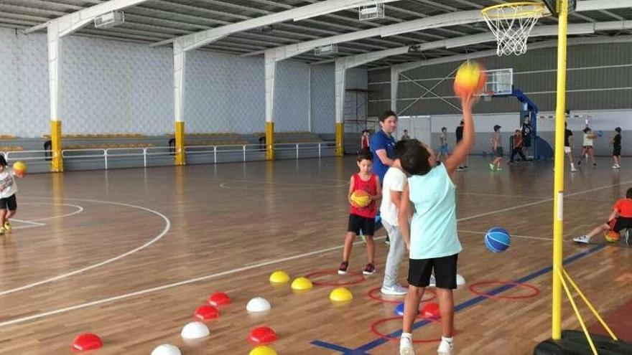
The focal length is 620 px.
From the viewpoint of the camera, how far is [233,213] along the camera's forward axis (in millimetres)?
12953

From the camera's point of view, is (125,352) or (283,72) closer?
(125,352)

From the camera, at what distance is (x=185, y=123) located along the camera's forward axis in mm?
33406

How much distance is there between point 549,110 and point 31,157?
92.4 feet

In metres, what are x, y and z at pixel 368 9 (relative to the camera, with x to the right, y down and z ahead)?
(2.05, -6.54, 24.03)

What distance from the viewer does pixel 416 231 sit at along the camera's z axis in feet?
14.7

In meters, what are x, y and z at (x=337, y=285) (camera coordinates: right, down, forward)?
(0.24, 1.21, 6.89)

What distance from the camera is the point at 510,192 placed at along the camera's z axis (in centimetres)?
1625

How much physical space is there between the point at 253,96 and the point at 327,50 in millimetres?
6165

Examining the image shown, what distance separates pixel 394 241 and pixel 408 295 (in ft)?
5.81

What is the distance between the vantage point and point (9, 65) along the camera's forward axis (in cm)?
2666

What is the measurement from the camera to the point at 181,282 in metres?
7.05

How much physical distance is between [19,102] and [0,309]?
23656mm

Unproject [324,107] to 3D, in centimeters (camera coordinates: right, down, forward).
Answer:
(56, -477, 4181)

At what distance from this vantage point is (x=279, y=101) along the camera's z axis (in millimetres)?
38500

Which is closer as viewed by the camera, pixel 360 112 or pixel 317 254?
pixel 317 254

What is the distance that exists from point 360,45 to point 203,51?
349 inches

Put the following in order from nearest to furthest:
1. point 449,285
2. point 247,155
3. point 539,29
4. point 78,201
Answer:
point 449,285, point 78,201, point 539,29, point 247,155

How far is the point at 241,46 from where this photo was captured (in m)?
33.7

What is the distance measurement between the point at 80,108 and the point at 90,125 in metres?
0.93

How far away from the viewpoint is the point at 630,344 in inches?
178

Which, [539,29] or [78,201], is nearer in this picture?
[78,201]

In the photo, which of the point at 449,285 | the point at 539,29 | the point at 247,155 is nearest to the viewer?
the point at 449,285
